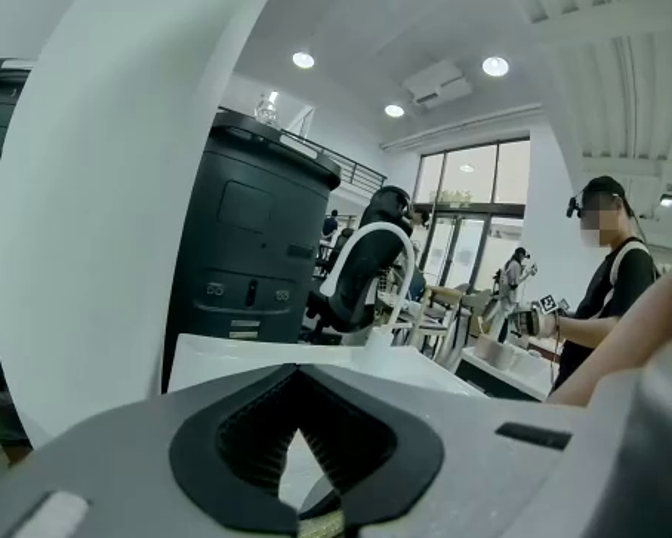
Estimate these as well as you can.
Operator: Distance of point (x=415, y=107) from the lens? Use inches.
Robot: 195.2 inches.
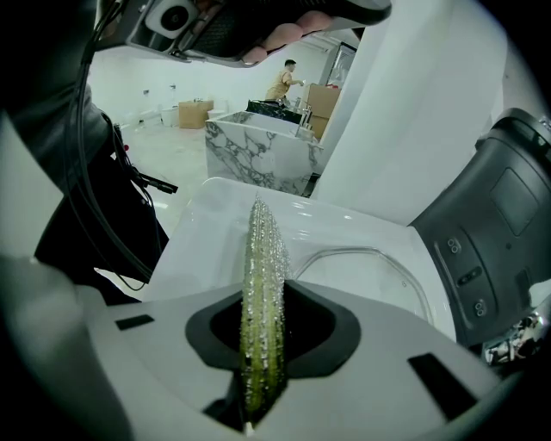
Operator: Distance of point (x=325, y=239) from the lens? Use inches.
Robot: 7.3 inches.
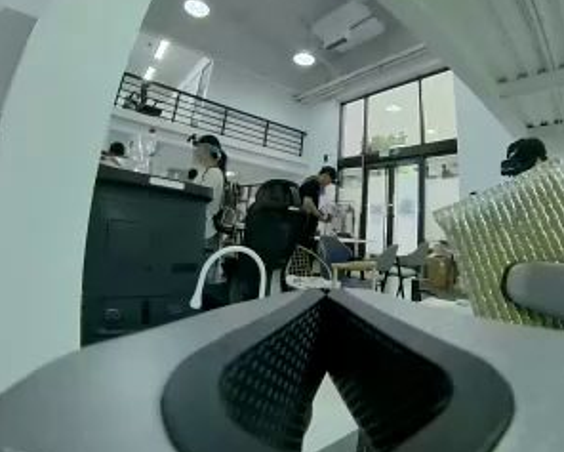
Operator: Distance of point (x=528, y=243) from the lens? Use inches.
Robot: 5.3 inches.
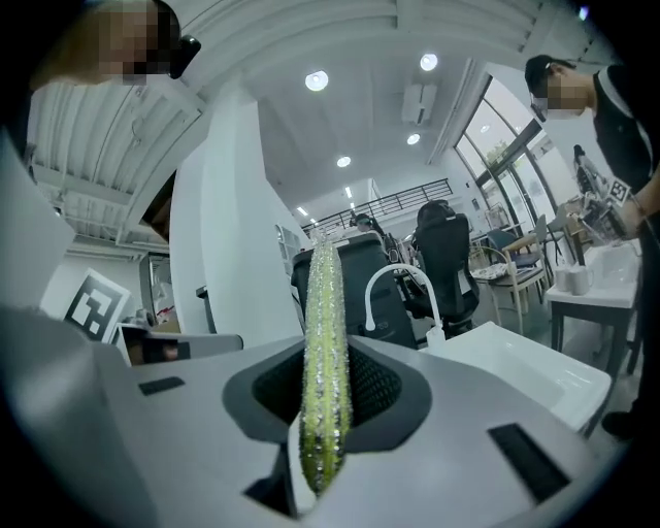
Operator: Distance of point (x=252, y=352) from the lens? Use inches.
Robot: 2.8 inches.
